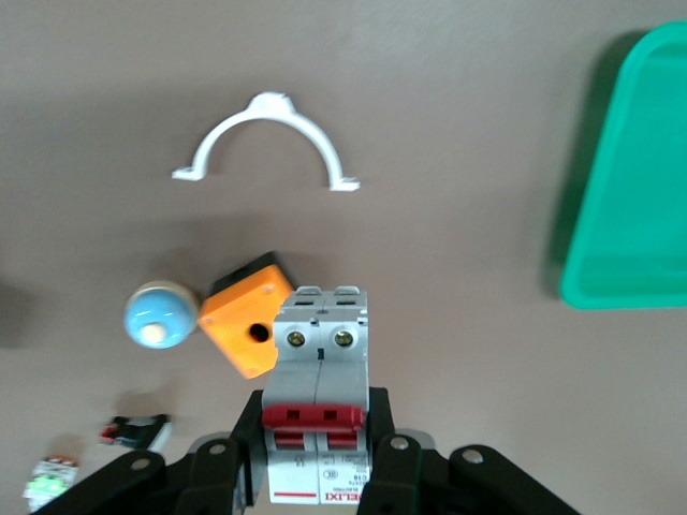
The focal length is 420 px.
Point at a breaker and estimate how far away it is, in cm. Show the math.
Pixel: (316, 397)
Opposite edges: (263, 396), (368, 394)
Size in the image = sqrt((368 - 263)**2 + (396 - 394)**2) = 105 px
Physical size ~ 3.5 cm
Depth = focal length * physical size / size in the image = 420 * 3.5 / 105 = 14.0 cm
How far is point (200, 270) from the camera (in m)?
0.397
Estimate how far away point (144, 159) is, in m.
0.348
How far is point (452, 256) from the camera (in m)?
0.421
